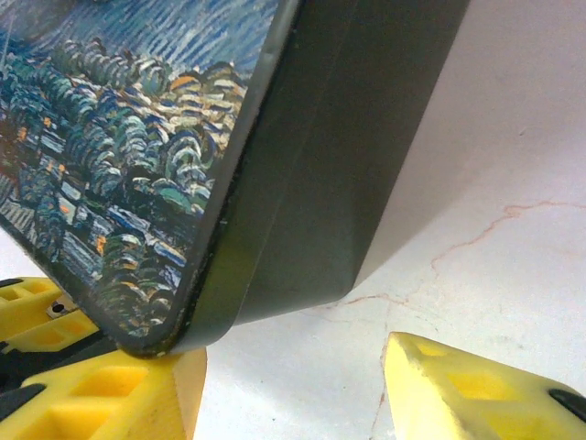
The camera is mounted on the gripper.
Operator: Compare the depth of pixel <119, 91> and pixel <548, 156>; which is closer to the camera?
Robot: pixel <119, 91>
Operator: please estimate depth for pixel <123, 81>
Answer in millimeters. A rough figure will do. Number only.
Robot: 75
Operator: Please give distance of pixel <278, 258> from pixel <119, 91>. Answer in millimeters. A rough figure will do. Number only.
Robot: 51
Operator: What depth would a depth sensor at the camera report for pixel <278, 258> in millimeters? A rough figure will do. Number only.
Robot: 86
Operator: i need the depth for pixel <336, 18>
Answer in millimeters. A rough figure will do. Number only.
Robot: 62
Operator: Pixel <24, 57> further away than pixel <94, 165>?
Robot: Yep.
